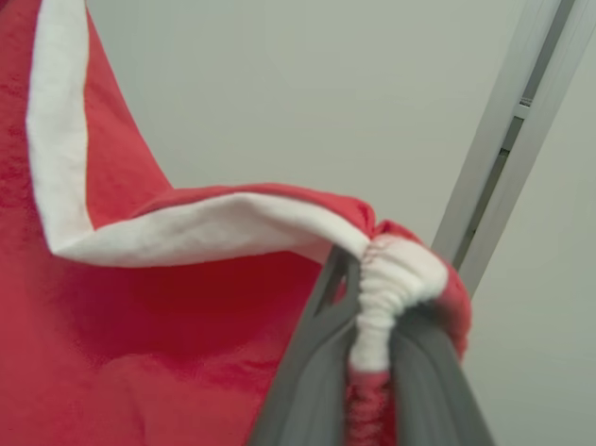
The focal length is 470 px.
In camera coordinates, the spot at pixel <299, 73> has a depth of 723 mm.
Of the spot at pixel <162, 49> and the spot at pixel <293, 163>, the shallower in depth is the spot at pixel <293, 163>.
The distance from the camera to the spot at pixel <325, 142> is 716 mm.
